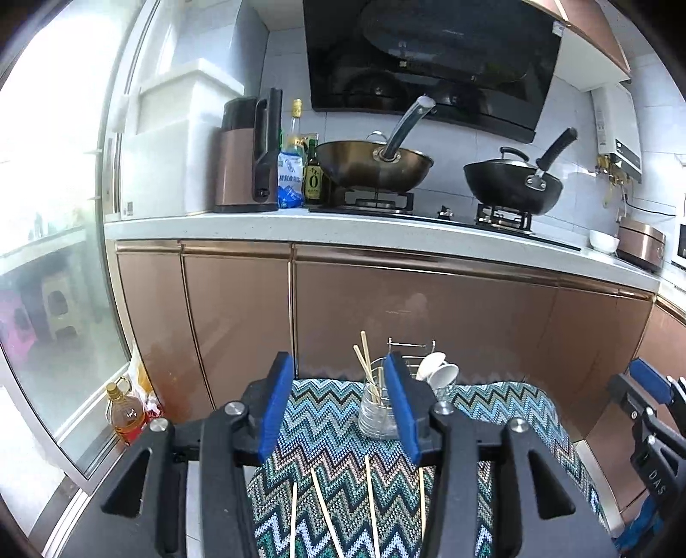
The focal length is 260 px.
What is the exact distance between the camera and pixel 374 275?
1.538 ft

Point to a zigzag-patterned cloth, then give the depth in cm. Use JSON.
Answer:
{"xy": [326, 429], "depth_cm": 42.4}

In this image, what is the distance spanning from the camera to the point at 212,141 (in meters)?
0.48

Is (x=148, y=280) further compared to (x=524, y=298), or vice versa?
(x=148, y=280)

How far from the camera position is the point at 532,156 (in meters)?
0.80

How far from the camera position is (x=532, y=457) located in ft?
0.16

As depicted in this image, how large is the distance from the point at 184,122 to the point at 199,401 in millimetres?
744

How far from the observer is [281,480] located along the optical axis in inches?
12.24

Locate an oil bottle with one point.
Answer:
[126,412]

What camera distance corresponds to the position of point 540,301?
448mm

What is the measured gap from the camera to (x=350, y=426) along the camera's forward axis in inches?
17.03

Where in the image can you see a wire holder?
(411, 347)

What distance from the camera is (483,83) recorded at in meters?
0.61

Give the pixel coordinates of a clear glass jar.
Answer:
[377,412]

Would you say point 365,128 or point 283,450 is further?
point 365,128

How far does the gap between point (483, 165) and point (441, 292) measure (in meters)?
0.40

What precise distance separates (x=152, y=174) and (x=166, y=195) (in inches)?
2.89

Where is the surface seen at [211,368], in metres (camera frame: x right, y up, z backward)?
(-0.331, -0.203, -0.601)

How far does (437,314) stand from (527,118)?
909mm

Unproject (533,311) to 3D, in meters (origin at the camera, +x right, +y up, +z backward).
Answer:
(0.420, -0.048, -0.457)

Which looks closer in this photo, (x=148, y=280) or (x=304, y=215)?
(x=304, y=215)
